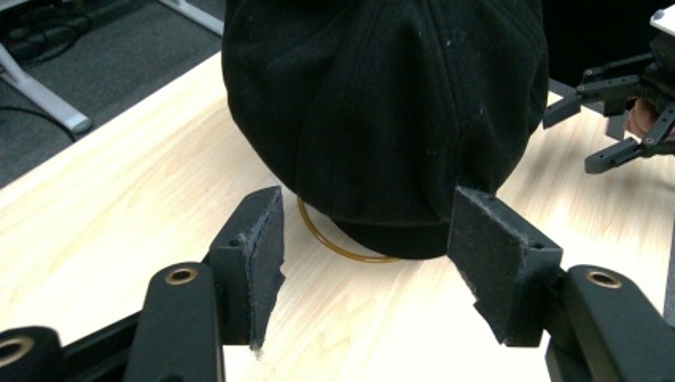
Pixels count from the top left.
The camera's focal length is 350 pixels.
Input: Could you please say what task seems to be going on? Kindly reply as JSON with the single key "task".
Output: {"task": "handling a black cap over a table"}
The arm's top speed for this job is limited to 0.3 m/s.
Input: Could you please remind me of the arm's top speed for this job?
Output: The arm's top speed is 0.3 m/s.
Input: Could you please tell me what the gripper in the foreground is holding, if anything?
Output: Nothing; its jaws are open.
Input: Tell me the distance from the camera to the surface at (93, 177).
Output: Looking through the camera, the surface at (93, 177) is about 14.3 in away.
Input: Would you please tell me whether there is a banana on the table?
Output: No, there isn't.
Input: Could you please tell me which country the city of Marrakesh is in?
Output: Marrakesh is in Morocco.
